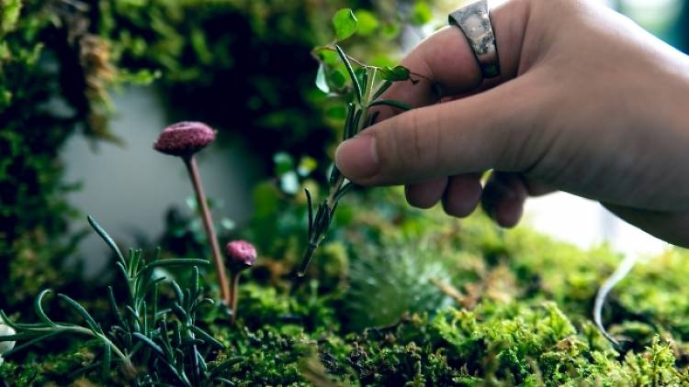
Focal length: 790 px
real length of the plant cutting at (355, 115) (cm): 8.4
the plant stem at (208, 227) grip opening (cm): 0.3
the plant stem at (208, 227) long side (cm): 5.3
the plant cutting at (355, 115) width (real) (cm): 3.0
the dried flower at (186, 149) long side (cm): 6.0
